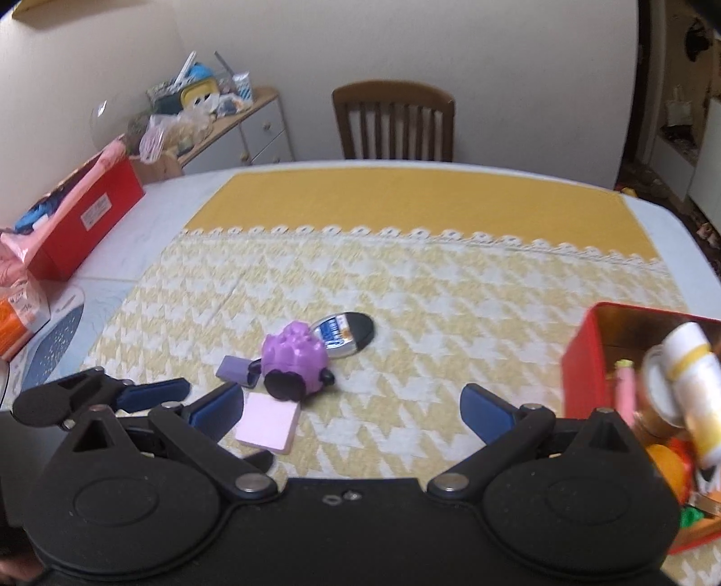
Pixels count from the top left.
**How far is it from the surface at (421, 446) over to the surface at (208, 405) (millimetres)? Leave out the unit.**
166

**Tell me if the surface at (185, 448) is nearer to the camera than 30 mm. Yes or no?**
no

**I want to know how far the surface at (431, 111) is from the camera. [millimetres] Leave out the unit.**
853

